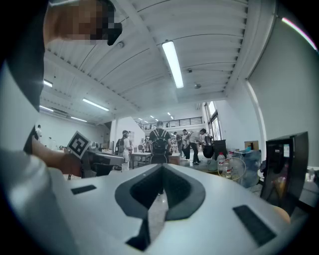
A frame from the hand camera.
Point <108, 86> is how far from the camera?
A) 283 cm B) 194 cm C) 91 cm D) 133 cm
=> B
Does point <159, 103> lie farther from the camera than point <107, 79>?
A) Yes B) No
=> A
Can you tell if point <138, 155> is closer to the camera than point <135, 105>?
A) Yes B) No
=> A
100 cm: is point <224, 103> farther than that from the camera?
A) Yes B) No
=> A
